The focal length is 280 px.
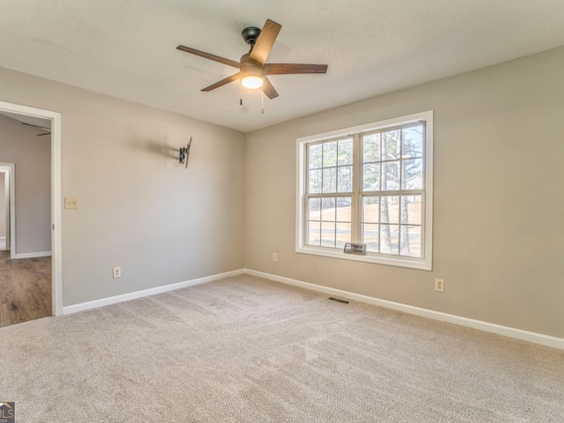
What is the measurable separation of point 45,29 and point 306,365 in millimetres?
3144

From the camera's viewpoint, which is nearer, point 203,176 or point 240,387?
point 240,387

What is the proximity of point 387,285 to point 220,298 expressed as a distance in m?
2.00

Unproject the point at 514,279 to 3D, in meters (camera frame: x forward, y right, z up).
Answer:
(2.55, 2.06, -0.61)

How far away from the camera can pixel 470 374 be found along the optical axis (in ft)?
6.46

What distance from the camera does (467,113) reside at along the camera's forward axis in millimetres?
2754

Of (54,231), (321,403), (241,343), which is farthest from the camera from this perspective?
(54,231)

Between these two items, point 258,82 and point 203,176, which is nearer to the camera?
point 258,82

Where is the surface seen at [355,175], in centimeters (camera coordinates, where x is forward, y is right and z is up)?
(357, 93, 46)

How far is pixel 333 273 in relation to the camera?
3685 mm

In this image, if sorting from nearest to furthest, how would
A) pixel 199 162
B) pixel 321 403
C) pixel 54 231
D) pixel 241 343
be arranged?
pixel 321 403
pixel 241 343
pixel 54 231
pixel 199 162

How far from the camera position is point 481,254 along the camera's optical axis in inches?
106

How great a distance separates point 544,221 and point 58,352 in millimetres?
4100

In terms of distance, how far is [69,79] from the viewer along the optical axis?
2.72 meters

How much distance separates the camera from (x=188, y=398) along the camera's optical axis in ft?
5.35

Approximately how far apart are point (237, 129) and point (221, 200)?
123cm

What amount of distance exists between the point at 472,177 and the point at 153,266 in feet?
12.4

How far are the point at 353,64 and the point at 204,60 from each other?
52.8 inches

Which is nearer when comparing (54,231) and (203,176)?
(54,231)

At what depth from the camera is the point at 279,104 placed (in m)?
3.47

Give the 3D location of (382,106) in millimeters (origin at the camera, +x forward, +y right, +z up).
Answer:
(3262, 1155, 1221)

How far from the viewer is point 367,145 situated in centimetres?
348

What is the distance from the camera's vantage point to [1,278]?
13.7 feet
